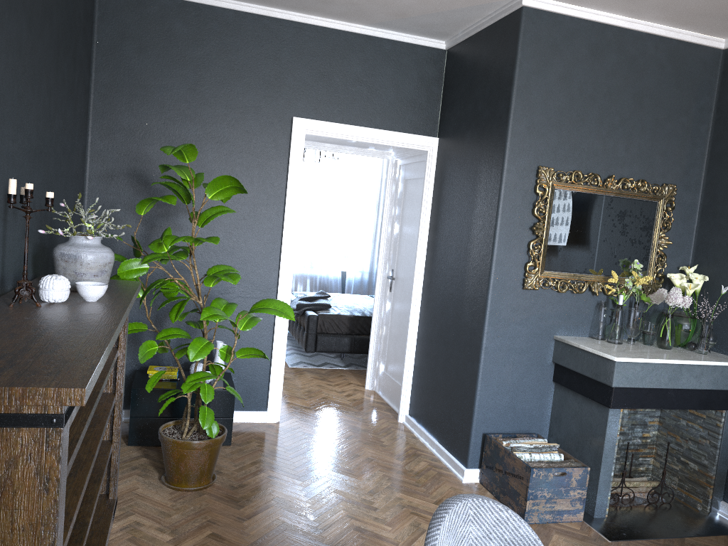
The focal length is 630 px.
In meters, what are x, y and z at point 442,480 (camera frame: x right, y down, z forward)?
(0.50, 1.25, 4.00)

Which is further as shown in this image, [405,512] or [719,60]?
[719,60]

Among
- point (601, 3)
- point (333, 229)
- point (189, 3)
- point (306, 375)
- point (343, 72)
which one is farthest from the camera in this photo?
point (333, 229)

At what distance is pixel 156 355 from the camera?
14.8 ft

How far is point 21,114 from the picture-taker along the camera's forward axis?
8.28ft

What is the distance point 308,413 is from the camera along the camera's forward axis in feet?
16.7

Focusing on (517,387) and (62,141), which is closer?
(62,141)

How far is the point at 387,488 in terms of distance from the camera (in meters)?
3.79

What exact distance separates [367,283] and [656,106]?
6.00 meters

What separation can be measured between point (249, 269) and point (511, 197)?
6.40ft

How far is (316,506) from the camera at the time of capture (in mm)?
3468

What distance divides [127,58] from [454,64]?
230 centimetres

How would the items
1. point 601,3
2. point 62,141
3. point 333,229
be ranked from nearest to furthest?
point 62,141 → point 601,3 → point 333,229

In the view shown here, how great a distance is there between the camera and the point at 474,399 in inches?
158

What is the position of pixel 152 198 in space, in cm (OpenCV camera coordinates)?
(-111, -44, 331)

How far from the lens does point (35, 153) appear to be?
2797 millimetres

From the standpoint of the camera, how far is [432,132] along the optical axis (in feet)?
16.0

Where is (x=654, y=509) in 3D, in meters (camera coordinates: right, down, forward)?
(1.79, 1.39, 3.88)

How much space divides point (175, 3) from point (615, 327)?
3612 mm

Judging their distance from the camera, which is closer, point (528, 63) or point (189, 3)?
point (528, 63)

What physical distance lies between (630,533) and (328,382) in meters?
3.21

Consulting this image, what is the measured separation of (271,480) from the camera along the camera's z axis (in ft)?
12.3

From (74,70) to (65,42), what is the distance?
12.4 inches
